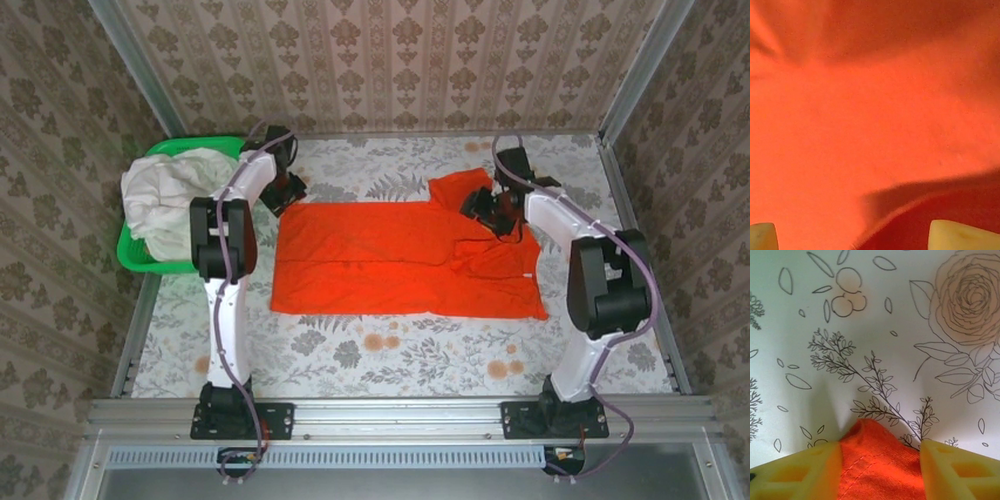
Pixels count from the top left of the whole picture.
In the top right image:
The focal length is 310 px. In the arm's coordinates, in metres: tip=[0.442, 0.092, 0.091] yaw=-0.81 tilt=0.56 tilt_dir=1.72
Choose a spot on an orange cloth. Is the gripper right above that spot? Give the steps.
Orange cloth: pixel (832, 128)
Going straight down, the gripper lands at: (915, 172)
Error right in the picture ~ -0.048 m
Error up in the picture ~ 0.021 m
Picture right, in the arm's axes = (cos(yaw), sin(yaw)) = (cos(-0.81), sin(-0.81)) = (0.689, -0.724)
Picture up, in the arm's axes = (-sin(yaw), cos(yaw)) = (0.724, 0.689)
Move = error right * picture right + error up * picture up = -0.048 * (0.689, -0.724) + 0.021 * (0.724, 0.689) = (-0.018, 0.049) m
Goal = tip + move = (0.442, 0.092) + (-0.018, 0.049) = (0.424, 0.141) m
Distance to move = sqrt((-0.018)**2 + 0.049**2) = 0.052 m
Lined up (within 0.02 m)? 0.052 >= 0.02, so no
